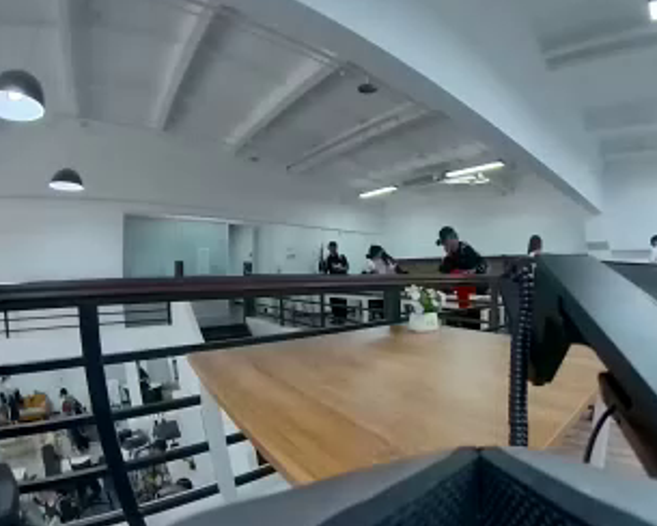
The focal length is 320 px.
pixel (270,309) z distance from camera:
20.1 feet
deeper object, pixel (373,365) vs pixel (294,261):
pixel (294,261)
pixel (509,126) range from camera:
7.5 feet
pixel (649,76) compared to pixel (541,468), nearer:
pixel (541,468)
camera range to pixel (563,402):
1.6 feet
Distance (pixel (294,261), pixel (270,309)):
3.4 feet
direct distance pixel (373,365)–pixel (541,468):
2.7 feet
